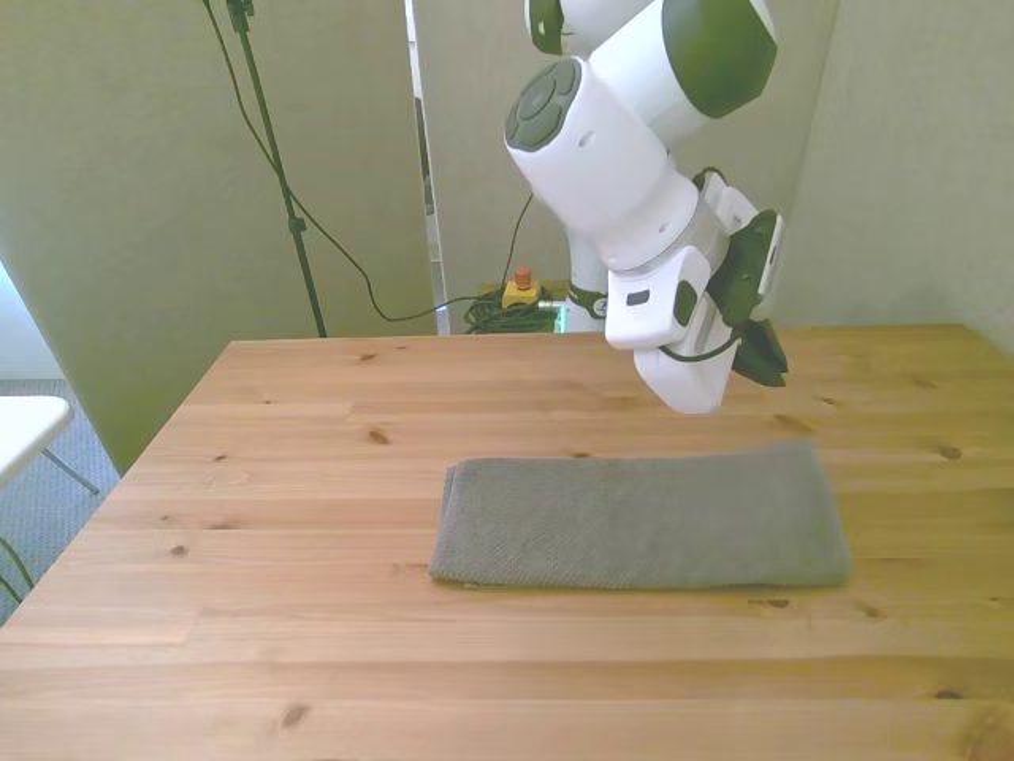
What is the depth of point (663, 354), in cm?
46.8
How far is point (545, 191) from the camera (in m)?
0.429
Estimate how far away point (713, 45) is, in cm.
41.2
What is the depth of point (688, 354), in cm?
46.2
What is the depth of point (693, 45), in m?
0.418
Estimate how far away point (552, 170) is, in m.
0.411
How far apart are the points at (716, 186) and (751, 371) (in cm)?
16.9
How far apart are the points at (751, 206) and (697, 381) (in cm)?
18.3
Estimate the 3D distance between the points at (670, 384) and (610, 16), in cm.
37.6
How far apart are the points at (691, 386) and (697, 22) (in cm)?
24.6
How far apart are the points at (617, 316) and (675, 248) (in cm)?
6.7
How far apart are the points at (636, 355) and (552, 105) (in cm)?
19.3
